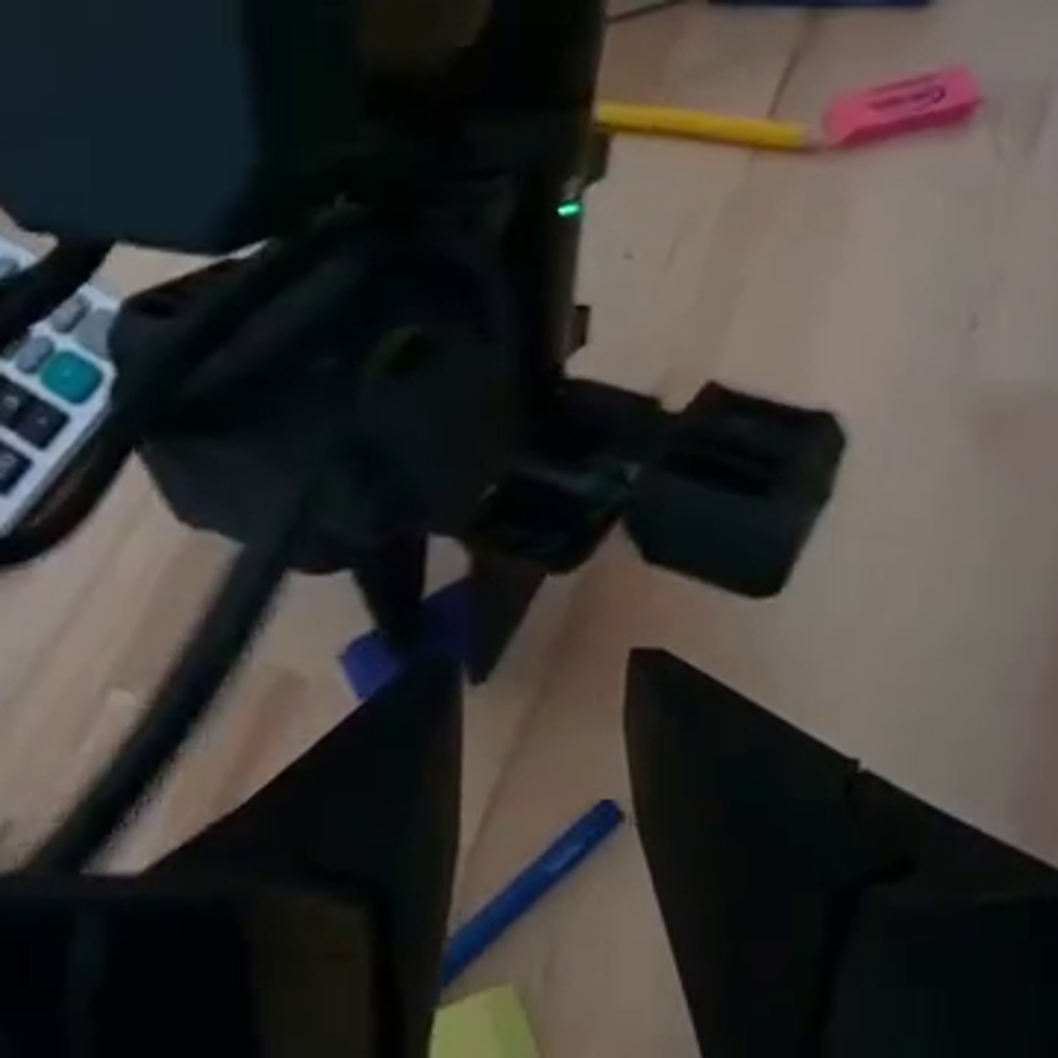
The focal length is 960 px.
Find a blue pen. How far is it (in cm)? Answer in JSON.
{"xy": [592, 827], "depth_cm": 25.4}
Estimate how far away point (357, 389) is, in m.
0.17
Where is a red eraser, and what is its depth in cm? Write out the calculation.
Location: (930, 101)
Opposite edges: (824, 126), (978, 90)
Size in pixels = sqrt((978 - 824)^2 + (126 - 90)^2) = 158 px
Actual size ≈ 5.3 cm
Distance from the camera = focal length * actual size / size in pixels = 960 * 5.3 / 158 = 32.2 cm
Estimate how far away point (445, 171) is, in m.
0.18
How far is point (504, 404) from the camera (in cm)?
19.9
